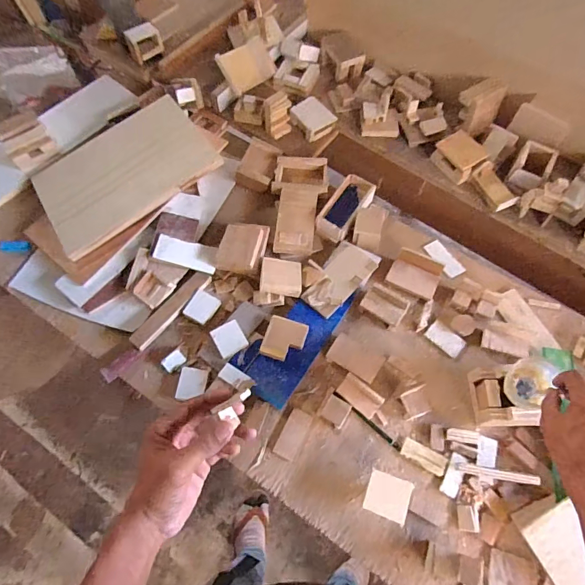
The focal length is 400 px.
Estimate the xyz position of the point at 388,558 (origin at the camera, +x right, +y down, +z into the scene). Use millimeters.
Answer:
(132, 365, 553)

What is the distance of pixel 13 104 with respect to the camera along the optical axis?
1606mm

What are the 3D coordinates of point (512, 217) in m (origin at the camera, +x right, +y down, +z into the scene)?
(0.414, -0.141, 0.759)

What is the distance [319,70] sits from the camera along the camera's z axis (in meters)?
0.88

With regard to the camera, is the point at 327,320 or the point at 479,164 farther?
the point at 479,164

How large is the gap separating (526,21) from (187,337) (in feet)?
2.98

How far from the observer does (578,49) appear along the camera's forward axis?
2.540 feet

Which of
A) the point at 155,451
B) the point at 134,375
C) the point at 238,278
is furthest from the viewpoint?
the point at 238,278

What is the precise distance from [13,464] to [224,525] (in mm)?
724

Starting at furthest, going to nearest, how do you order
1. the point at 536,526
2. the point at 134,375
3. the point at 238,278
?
the point at 238,278 > the point at 134,375 > the point at 536,526

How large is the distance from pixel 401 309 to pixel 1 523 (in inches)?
54.18

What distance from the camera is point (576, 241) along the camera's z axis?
73.4 cm

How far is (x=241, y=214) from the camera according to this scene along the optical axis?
78.9 cm

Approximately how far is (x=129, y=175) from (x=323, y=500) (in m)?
0.65

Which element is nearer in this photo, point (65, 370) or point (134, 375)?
point (134, 375)

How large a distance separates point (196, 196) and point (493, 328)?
22.81 inches

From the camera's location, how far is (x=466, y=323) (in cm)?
68.2

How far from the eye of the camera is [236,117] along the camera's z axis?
84.6cm

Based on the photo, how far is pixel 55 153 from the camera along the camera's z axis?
806 mm

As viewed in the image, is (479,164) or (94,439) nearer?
(479,164)

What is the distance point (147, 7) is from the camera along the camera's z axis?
35.76 inches

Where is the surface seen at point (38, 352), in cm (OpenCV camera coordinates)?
(-89.7, 21.2, 142.3)

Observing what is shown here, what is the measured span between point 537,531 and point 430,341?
0.29 meters
